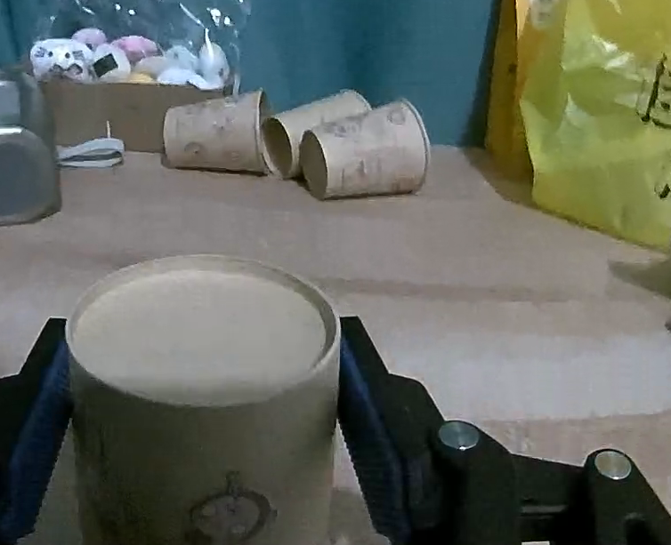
- brown paper cup (x, y): (204, 458)
- camera proximity pixel (3, 326) vs pixel (104, 444): pixel (104, 444)
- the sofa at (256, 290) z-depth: can't see any sofa
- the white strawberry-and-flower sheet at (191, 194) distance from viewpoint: not in view
